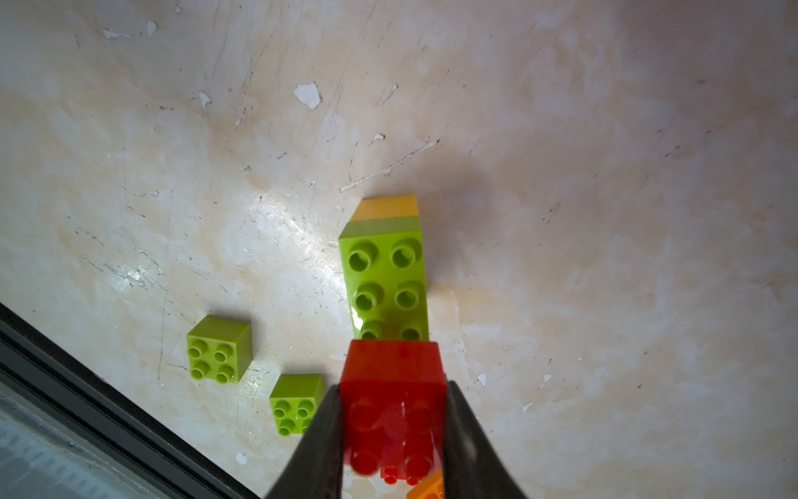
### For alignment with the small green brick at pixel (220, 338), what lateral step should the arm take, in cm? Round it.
11 cm to the left

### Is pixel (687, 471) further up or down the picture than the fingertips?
down

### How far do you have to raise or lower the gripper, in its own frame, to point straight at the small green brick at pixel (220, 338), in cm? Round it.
4 cm down

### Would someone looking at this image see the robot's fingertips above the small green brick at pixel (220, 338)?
no

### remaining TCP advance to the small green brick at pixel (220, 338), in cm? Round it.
approximately 7 cm

